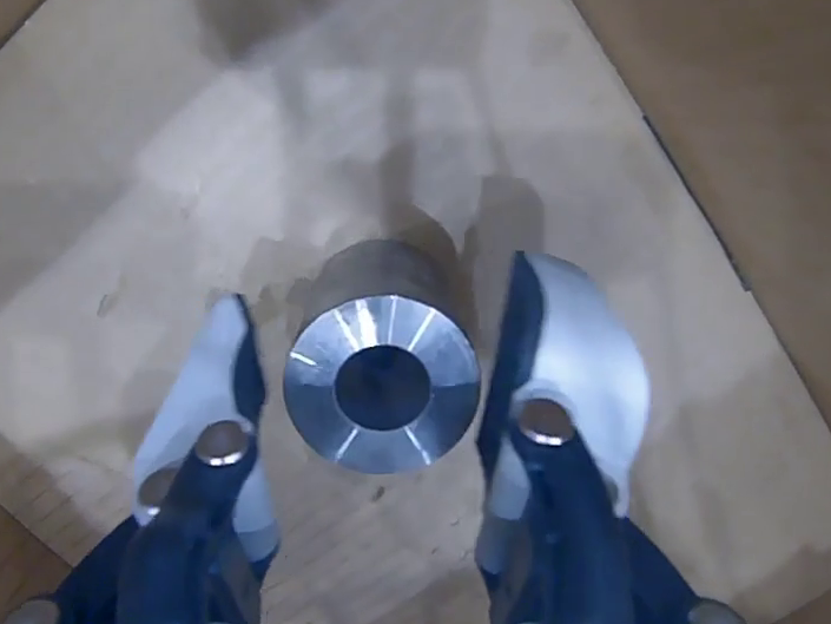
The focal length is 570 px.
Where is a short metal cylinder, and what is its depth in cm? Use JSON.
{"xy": [383, 367], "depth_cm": 11.6}
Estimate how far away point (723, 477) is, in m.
0.18
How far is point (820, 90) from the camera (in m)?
0.08
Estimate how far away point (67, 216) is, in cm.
15.2
